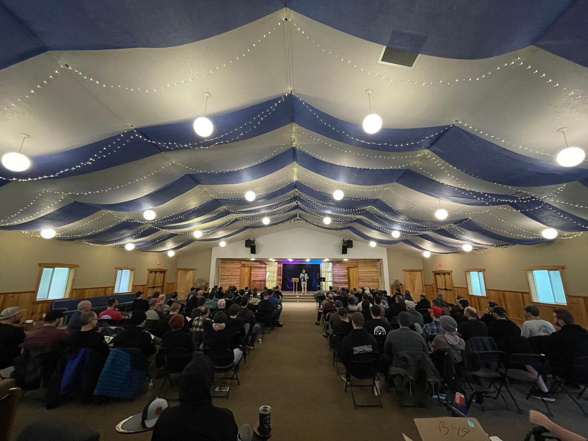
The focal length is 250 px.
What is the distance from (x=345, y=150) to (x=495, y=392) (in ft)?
14.6

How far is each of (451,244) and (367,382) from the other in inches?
287

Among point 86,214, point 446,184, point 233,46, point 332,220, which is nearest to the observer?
point 233,46

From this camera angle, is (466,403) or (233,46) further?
(466,403)

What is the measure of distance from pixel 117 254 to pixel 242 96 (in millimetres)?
10380

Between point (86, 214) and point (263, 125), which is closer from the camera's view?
point (263, 125)

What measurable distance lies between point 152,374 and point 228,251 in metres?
10.6

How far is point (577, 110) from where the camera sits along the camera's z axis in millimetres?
2727

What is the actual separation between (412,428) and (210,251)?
45.0 feet

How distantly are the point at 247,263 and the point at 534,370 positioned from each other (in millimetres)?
15094

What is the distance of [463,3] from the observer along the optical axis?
181 centimetres

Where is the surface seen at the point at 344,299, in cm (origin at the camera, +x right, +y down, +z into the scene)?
(158, 248, 782)

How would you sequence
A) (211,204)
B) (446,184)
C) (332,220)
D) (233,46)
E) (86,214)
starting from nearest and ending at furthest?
(233,46) → (446,184) → (86,214) → (211,204) → (332,220)

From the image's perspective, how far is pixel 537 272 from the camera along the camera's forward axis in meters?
7.72

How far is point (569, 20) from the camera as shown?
1.82 meters

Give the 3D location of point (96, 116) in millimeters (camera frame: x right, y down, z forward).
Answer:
(-2566, -1359, 3256)

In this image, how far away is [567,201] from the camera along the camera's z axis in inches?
171

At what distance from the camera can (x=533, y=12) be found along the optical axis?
5.94 feet

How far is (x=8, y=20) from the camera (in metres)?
1.90

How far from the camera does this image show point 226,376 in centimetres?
429

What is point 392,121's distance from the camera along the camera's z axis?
3.61 m

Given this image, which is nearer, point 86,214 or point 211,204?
point 86,214

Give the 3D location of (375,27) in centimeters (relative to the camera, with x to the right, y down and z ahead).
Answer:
(67, -157, 204)
